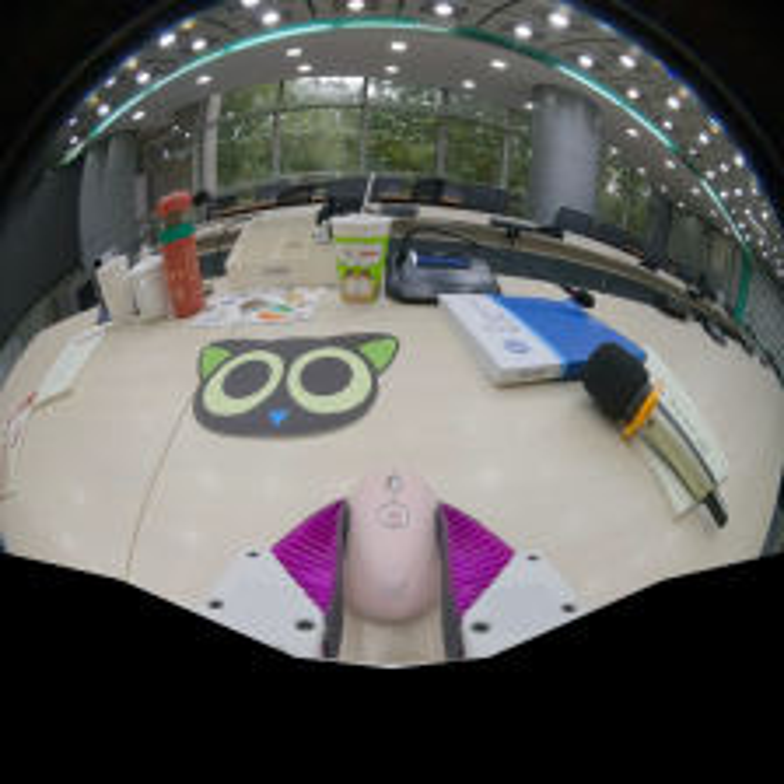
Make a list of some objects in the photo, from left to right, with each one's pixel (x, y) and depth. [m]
- red bottle: [176, 225], 0.332 m
- colorful sticker sheet: [250, 306], 0.453 m
- beige box: [264, 257], 0.506 m
- black cat mouse pad: [299, 386], 0.297 m
- green paper cup: [362, 239], 0.371 m
- black conference microphone base: [400, 288], 0.473 m
- blue and white book: [512, 341], 0.343 m

